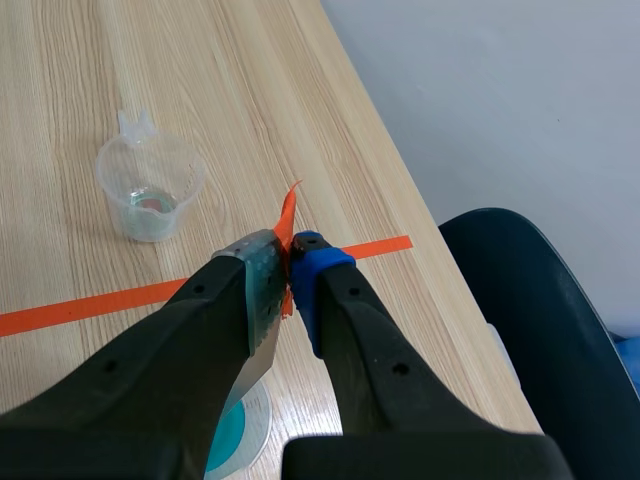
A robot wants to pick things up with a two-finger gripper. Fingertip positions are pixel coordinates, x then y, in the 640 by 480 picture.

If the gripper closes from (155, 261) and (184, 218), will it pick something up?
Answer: No

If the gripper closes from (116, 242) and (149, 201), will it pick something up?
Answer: Yes

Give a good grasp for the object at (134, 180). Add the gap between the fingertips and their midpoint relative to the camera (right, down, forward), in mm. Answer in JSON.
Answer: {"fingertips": [[102, 236], [136, 195]], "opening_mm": 52, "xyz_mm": [-189, -21, 358]}

